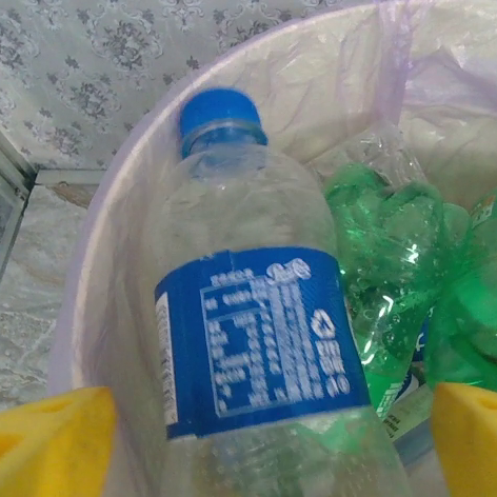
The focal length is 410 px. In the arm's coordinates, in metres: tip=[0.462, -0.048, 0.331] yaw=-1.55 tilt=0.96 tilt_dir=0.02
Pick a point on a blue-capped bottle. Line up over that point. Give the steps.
Blue-capped bottle: at (263, 373)
Spot straight below the gripper: (271, 408)
Error right in the image ≈ -0.002 m
Error up in the image ≈ 0.007 m
Image right, in the arm's axes = (cos(yaw), sin(yaw)) = (cos(-1.55), sin(-1.55)) = (0.021, -1.000)
Image up, in the arm's axes = (-sin(yaw), cos(yaw)) = (1.000, 0.021)
Move = error right × image right + error up × image up = -0.002 × (0.021, -1.000) + 0.007 × (1.000, 0.021) = (0.007, 0.002) m
Goal = tip + move = (0.462, -0.048) + (0.007, 0.002) = (0.469, -0.046) m
Length of the move = √(0.007² + 0.002²) = 0.007 m
Lined up before moving (within 0.02 m)? 0.007 < 0.02, so yes
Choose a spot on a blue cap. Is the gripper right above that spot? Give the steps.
Blue cap: at (216, 104)
Spot straight below the gripper: (271, 408)
Error right in the image ≈ -0.021 m
Error up in the image ≈ 0.106 m
Image right, in the arm's axes = (cos(yaw), sin(yaw)) = (cos(-1.55), sin(-1.55)) = (0.021, -1.000)
Image up, in the arm's axes = (-sin(yaw), cos(yaw)) = (1.000, 0.021)
Move = error right × image right + error up × image up = -0.021 × (0.021, -1.000) + 0.106 × (1.000, 0.021) = (0.106, 0.023) m
Goal = tip + move = (0.462, -0.048) + (0.106, 0.023) = (0.568, -0.025) m
Length of the move = √(0.106² + 0.023²) = 0.108 m
Lined up (within 0.02 m)? 0.108 ≥ 0.02, so no
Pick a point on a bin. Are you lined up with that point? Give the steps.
Bin: at (485, 83)
Spot straight below the gripper: (271, 408)
Error right in the image ≈ 0.107 m
Error up in the image ≈ 0.161 m
Image right, in the arm's axes = (cos(yaw), sin(yaw)) = (cos(-1.55), sin(-1.55)) = (0.021, -1.000)
Image up, in the arm's axes = (-sin(yaw), cos(yaw)) = (1.000, 0.021)
Move = error right × image right + error up × image up = 0.107 × (0.021, -1.000) + 0.161 × (1.000, 0.021) = (0.163, -0.104) m
Goal = tip + move = (0.462, -0.048) + (0.163, -0.104) = (0.625, -0.152) m
Length of the move = √(0.163² + (-0.104)²) = 0.193 m
Lined up (within 0.02 m)? 0.193 ≥ 0.02, so no
